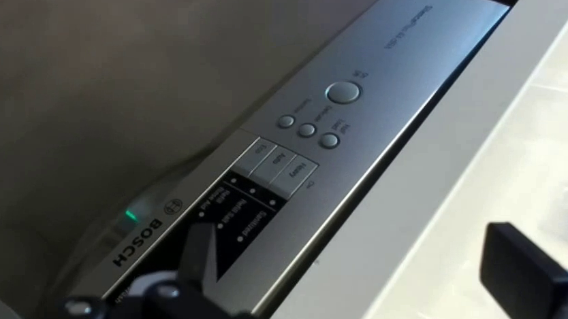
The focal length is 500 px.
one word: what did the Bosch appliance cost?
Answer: Unknown
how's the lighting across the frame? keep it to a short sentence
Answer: It's uneven, with the left side dark and the right side bright.
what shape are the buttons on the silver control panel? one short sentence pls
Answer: The buttons are round.
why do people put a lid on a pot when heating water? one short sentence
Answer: The lid keeps heat in so the water boils faster.
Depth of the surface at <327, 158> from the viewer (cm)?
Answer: 29.8
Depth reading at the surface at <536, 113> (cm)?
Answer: 33.8
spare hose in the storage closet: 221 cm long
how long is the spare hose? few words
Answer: 221 cm
